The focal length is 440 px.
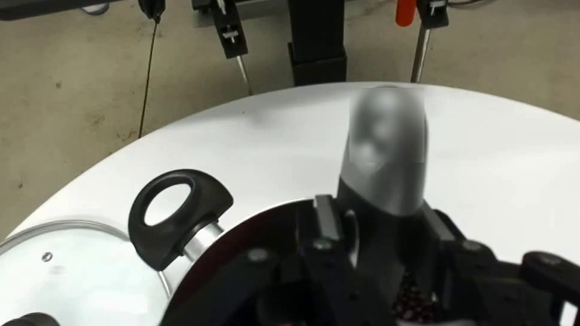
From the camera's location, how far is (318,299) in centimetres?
10.4

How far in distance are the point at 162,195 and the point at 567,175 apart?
41.3 centimetres

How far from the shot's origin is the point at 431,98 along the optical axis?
0.48m

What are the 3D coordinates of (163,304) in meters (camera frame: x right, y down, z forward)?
(-0.123, 0.138, 0.422)

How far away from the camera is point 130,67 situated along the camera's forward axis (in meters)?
1.46

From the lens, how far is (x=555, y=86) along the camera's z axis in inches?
53.51

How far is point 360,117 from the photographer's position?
6.25 inches

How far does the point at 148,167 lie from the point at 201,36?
109.1cm

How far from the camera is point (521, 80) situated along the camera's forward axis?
4.532 feet

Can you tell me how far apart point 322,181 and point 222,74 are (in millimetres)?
1017

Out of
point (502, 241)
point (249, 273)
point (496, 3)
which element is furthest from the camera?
point (496, 3)

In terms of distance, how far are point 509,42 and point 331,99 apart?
1220 mm

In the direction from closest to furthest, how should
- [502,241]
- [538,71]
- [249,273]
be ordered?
[249,273]
[502,241]
[538,71]

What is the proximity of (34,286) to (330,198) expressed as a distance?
400mm

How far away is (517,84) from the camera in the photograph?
137.6 cm

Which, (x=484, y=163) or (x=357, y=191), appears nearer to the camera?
(x=357, y=191)

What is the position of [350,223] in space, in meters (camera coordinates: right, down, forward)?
(0.021, 0.022, 0.156)

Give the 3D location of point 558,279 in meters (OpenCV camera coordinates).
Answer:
(0.069, 0.030, 0.113)

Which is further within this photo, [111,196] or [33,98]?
[33,98]

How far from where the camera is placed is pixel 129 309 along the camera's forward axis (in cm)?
42.4

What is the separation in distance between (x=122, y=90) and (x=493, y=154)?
125.6 centimetres

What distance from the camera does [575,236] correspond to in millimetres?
403

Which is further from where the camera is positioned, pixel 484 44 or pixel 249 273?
pixel 484 44
